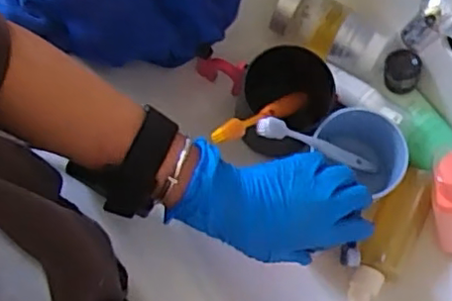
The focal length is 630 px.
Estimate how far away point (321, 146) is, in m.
0.56
